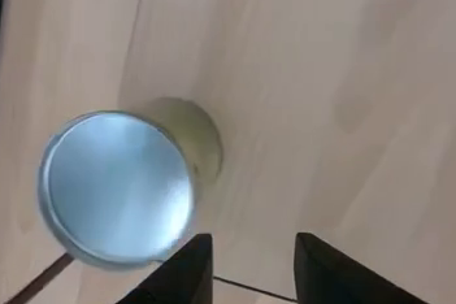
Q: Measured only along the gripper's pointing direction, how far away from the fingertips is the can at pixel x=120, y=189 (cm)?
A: 6.3 cm
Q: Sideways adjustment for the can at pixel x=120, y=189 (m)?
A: Left 0.048 m
